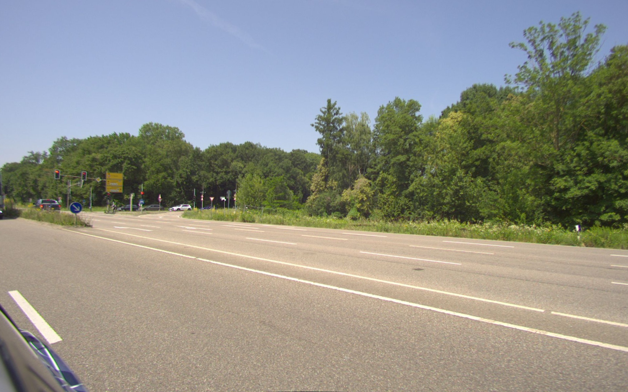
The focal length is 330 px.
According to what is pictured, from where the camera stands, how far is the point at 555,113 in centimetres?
2405

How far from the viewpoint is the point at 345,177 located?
231 feet

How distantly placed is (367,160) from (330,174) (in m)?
10.7

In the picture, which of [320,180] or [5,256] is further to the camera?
[320,180]

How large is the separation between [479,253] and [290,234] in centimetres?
1007

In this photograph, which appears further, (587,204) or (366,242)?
(587,204)

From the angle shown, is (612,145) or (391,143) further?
(391,143)

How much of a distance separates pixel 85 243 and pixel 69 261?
4357mm

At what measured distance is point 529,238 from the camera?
16.7m

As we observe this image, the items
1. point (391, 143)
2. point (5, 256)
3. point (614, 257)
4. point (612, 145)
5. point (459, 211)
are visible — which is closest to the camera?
point (5, 256)

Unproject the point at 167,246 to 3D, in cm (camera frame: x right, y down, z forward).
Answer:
(-466, 166, 1078)

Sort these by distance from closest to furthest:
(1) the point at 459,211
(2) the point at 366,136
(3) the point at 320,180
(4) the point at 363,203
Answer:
(1) the point at 459,211 < (4) the point at 363,203 < (3) the point at 320,180 < (2) the point at 366,136

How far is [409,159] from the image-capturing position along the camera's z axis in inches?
1936

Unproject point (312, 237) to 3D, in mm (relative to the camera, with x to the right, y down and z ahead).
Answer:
(154, 2106, 16444)

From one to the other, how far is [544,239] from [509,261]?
910 centimetres

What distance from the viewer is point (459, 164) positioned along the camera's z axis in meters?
45.6

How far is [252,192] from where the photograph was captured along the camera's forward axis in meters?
58.4

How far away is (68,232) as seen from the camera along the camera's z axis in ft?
52.8

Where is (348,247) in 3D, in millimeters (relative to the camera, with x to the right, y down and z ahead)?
(1472, 1910, 12164)

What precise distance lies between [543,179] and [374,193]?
32.4m

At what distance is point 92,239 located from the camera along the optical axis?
42.1 ft

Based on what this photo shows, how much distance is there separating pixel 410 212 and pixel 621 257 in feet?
122

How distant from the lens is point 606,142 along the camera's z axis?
22.1m
